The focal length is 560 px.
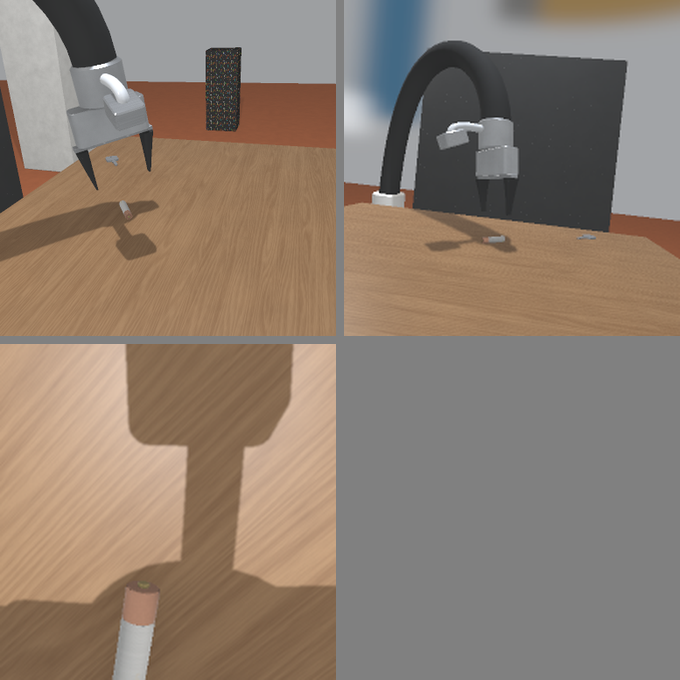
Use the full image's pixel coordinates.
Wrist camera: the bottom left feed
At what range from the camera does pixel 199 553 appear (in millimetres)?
172

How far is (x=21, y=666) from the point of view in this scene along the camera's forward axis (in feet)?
0.607

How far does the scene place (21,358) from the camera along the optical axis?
16.1 centimetres

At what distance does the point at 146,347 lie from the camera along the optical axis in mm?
159

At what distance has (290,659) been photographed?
0.590ft

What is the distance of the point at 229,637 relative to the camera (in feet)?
0.587
